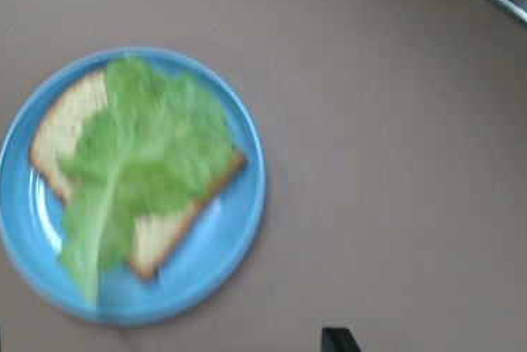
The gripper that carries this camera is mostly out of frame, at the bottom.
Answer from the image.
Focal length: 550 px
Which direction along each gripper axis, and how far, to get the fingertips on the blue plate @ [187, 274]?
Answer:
Right: 3 millimeters / down: 62 millimeters / forward: 218 millimeters
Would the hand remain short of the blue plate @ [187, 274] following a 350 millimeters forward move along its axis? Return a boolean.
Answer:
False
